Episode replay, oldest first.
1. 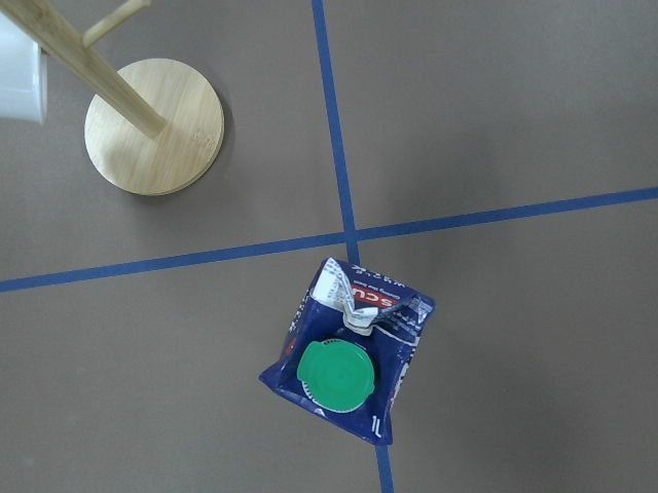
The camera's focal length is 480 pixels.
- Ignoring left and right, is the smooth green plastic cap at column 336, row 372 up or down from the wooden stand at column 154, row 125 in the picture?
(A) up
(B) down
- (B) down
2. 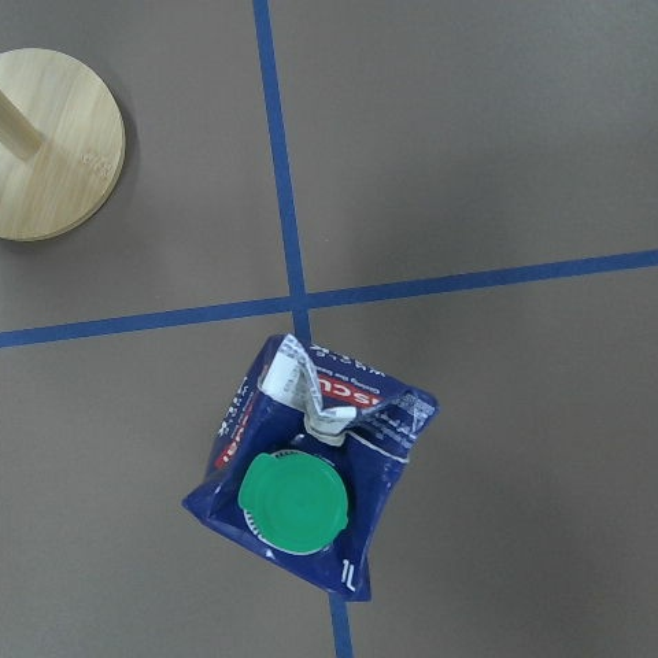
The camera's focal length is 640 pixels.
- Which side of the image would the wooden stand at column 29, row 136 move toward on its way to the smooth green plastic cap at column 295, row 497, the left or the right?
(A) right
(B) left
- (A) right
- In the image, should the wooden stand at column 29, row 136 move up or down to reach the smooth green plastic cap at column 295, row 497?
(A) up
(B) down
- (B) down
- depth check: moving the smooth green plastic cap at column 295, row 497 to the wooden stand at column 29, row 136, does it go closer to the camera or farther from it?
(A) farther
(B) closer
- (A) farther
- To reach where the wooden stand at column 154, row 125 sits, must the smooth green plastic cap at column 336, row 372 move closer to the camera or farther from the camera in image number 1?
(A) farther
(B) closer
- (A) farther
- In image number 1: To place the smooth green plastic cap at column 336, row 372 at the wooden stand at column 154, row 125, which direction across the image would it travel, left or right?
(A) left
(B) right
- (A) left
